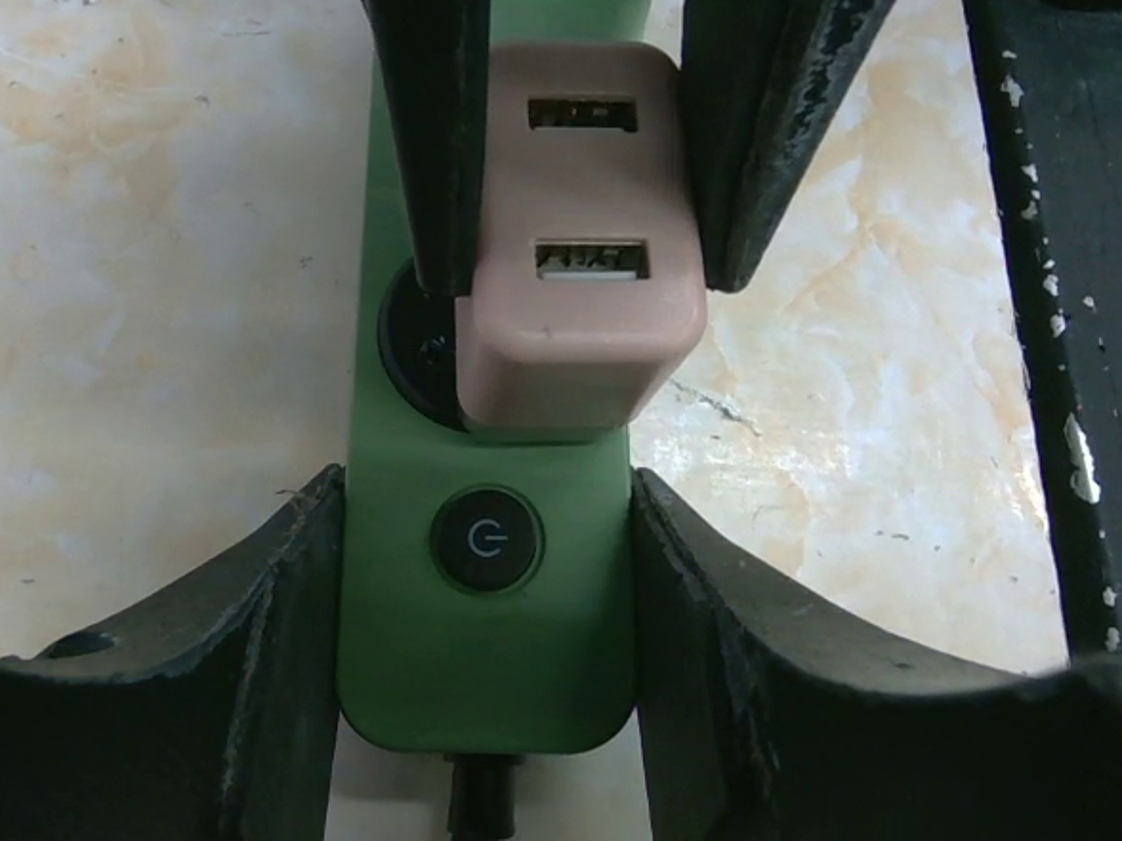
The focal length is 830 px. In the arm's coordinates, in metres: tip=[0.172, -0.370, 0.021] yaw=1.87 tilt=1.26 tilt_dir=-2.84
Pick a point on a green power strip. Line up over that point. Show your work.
Green power strip: pixel (485, 660)
Where the gripper would land: (488, 490)
Offset right in the image ~ 0.000 m
Offset up in the image ~ -0.030 m
Image right, in the arm's axes = (cos(yaw), sin(yaw)) = (cos(1.87), sin(1.87)) = (-0.295, 0.956)
Image up, in the arm's axes = (-sin(yaw), cos(yaw)) = (-0.956, -0.295)
Move = offset right * image right + offset up * image up = 0.000 * (-0.295, 0.956) + (-0.030) * (-0.956, -0.295) = (0.029, 0.009) m
Target = tip + move = (0.172, -0.370) + (0.029, 0.009) = (0.201, -0.361) m
Length of the move = sqrt(0.029**2 + 0.009**2) = 0.030 m
Lined up before moving (within 0.02 m)? 0.030 >= 0.02, so no
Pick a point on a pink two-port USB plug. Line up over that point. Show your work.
Pink two-port USB plug: pixel (582, 287)
Where the gripper would land: (488, 490)
Offset right in the image ~ 0.010 m
Offset up in the image ~ 0.003 m
Image right, in the arm's axes = (cos(yaw), sin(yaw)) = (cos(1.87), sin(1.87)) = (-0.295, 0.956)
Image up, in the arm's axes = (-sin(yaw), cos(yaw)) = (-0.956, -0.295)
Move = offset right * image right + offset up * image up = 0.010 * (-0.295, 0.956) + 0.003 * (-0.956, -0.295) = (-0.006, 0.009) m
Target = tip + move = (0.172, -0.370) + (-0.006, 0.009) = (0.166, -0.361) m
Length of the move = sqrt((-0.006)**2 + 0.009**2) = 0.011 m
Lined up before moving (within 0.02 m)? 0.011 < 0.02, so yes
